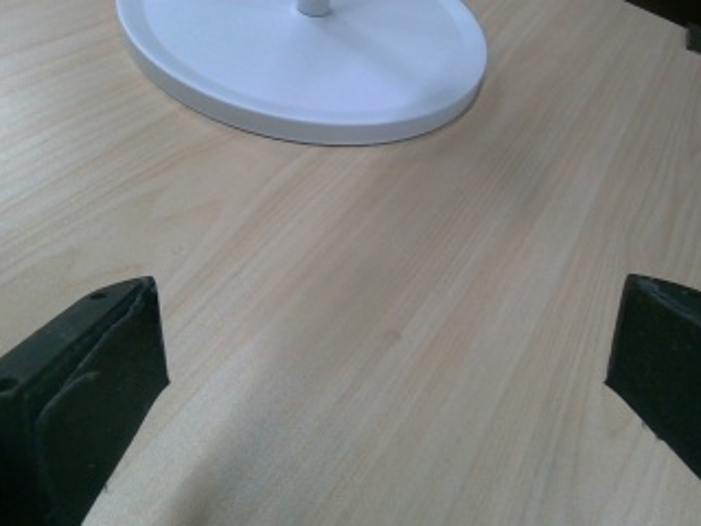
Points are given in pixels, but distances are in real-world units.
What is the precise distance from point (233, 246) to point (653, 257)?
19.0 centimetres

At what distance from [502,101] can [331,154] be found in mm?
118

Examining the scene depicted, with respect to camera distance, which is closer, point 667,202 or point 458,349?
point 458,349

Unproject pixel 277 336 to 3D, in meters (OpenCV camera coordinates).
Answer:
(-0.025, 0.025, 0.163)

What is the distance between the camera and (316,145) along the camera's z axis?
0.222 m

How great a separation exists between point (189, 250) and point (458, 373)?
4.24 inches

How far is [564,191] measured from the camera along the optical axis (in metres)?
0.238

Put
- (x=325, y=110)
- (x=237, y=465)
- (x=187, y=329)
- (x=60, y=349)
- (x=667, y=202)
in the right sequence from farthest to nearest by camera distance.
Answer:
(x=667, y=202) → (x=325, y=110) → (x=187, y=329) → (x=237, y=465) → (x=60, y=349)

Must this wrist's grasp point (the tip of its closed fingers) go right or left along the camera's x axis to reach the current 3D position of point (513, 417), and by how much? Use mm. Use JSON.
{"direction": "right", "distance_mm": 48}

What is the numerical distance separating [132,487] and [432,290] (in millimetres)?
120

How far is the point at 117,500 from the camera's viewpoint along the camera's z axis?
126 mm

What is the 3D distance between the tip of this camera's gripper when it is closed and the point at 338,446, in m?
0.059

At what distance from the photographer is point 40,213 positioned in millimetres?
173

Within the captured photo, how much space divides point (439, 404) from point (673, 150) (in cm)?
22.9

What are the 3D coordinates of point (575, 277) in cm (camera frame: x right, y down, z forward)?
(9.6, 0.6, 20.5)

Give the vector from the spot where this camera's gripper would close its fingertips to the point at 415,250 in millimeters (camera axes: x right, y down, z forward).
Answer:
(19, -12, 83)

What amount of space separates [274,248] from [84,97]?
0.119 metres

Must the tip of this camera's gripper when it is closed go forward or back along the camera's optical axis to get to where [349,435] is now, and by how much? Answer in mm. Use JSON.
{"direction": "forward", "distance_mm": 34}

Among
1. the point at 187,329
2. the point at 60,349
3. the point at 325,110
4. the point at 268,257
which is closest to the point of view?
the point at 60,349

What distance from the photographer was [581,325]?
0.625 feet

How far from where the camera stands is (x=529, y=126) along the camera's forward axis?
265mm

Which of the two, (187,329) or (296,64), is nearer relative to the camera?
(187,329)

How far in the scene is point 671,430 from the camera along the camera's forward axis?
0.078 metres

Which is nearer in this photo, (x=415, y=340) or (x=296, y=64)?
(x=415, y=340)

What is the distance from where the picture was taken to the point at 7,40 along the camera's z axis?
0.224 metres

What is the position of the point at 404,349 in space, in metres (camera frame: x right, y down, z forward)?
(0.019, 0.031, 0.169)

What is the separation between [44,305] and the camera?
153 millimetres
